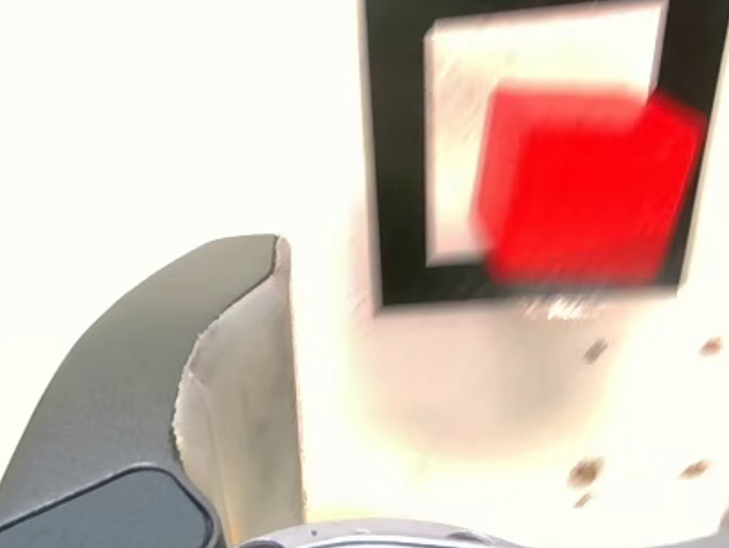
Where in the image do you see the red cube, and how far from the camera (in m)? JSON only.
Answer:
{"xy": [584, 180], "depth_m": 0.176}

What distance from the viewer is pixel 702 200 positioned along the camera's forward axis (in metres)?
0.223

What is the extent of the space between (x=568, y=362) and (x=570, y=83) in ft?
0.311

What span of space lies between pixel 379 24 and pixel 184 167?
2.76 inches

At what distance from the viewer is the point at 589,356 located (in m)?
0.248

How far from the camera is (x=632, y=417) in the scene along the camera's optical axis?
26.1cm

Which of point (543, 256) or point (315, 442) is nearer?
point (543, 256)

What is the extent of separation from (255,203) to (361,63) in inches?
2.06

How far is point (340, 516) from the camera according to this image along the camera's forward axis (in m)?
0.280

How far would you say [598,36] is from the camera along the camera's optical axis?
0.200 metres

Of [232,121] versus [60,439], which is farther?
[232,121]

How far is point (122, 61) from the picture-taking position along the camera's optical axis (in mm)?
195

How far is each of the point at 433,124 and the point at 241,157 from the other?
2.25 inches

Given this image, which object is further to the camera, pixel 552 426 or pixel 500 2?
pixel 552 426

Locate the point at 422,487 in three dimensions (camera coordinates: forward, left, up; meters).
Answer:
(0.274, -0.022, -0.084)

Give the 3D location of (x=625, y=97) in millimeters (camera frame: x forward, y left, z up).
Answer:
(205, -71, 48)

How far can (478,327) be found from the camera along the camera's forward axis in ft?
0.791

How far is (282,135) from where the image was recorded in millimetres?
207
